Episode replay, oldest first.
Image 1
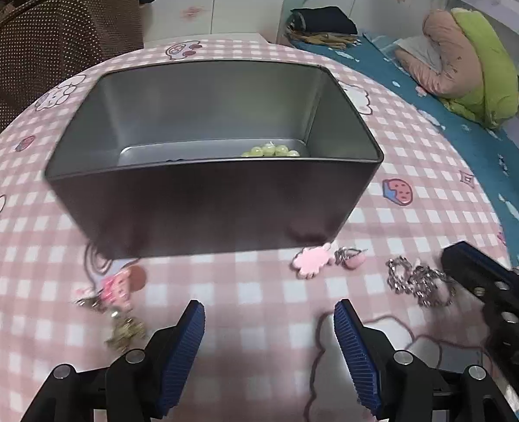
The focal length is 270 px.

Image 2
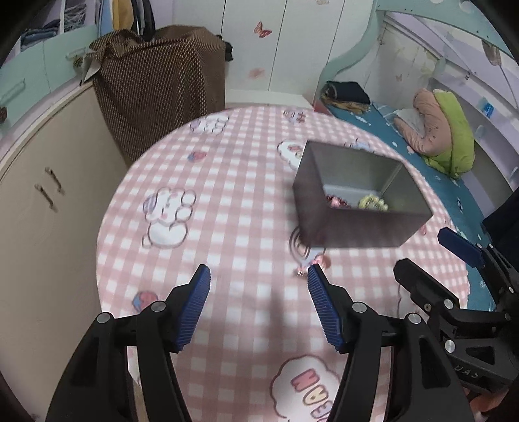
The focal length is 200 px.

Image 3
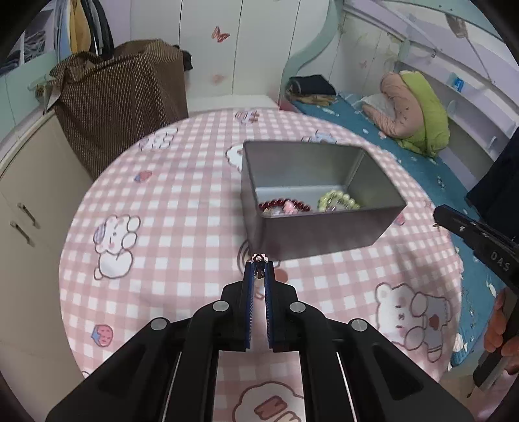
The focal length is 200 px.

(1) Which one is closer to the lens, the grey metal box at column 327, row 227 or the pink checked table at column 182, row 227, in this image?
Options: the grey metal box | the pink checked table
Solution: the grey metal box
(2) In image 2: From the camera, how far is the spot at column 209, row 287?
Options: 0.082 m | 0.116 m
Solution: 0.116 m
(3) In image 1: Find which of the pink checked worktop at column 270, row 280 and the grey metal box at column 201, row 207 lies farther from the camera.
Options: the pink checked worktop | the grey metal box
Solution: the pink checked worktop
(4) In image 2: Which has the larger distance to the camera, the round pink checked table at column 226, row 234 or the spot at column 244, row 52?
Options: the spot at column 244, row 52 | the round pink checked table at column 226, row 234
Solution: the spot at column 244, row 52
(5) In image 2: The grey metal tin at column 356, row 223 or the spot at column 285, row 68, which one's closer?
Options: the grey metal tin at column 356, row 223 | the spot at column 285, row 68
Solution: the grey metal tin at column 356, row 223
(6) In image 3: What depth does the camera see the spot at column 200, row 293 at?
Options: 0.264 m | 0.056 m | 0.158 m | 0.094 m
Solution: 0.158 m
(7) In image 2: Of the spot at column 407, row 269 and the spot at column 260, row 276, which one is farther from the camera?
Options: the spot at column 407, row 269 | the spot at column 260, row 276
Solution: the spot at column 260, row 276
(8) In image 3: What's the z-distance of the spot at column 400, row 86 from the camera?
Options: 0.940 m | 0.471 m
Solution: 0.940 m
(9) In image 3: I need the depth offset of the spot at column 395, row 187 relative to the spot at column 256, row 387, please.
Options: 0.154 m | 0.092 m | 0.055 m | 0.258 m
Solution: 0.055 m
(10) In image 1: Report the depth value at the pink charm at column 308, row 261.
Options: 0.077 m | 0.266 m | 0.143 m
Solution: 0.143 m
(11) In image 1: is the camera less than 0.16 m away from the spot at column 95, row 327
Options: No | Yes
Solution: Yes
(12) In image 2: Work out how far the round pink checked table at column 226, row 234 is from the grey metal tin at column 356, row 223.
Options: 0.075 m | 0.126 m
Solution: 0.126 m
